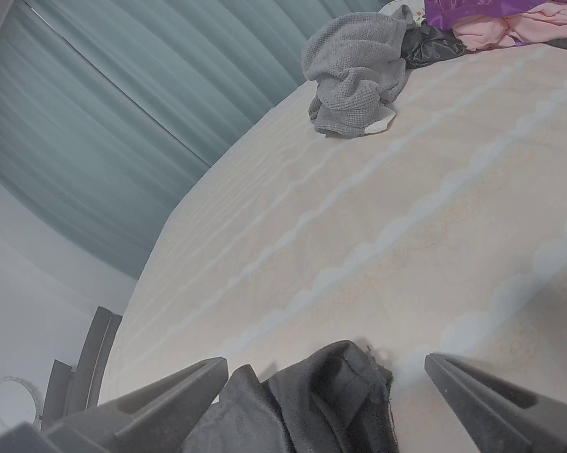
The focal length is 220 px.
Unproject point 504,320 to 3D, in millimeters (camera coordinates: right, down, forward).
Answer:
(92, 38, 57)

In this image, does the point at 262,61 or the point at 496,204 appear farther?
the point at 262,61

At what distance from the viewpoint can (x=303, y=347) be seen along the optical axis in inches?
4.90

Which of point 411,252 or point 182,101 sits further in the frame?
point 182,101

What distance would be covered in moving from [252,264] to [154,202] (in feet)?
5.894

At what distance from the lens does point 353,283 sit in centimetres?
12.7

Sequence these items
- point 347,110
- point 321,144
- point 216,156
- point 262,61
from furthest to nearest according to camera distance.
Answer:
1. point 216,156
2. point 262,61
3. point 321,144
4. point 347,110

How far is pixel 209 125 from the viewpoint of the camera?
135.3 cm

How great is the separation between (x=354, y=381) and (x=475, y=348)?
5.6 cm

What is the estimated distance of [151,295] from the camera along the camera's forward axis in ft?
1.711

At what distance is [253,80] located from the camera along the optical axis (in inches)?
47.27

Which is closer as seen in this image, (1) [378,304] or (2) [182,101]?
(1) [378,304]

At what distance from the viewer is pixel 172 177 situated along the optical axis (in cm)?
156.3

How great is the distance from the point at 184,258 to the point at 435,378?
476 millimetres

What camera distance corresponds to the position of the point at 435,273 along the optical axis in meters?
0.093

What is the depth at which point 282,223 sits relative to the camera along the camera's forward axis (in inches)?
9.22

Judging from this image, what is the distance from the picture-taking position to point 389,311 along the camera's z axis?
0.327 feet

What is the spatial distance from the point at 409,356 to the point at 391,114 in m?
0.239

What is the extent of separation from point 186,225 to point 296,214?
553mm

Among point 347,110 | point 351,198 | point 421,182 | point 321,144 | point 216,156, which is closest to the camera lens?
point 421,182

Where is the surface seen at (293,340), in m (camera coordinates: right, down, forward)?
(0.005, 0.076, 0.133)

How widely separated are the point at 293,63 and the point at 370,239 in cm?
140.8

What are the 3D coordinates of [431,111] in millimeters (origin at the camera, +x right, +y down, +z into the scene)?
(142, -121, 175)
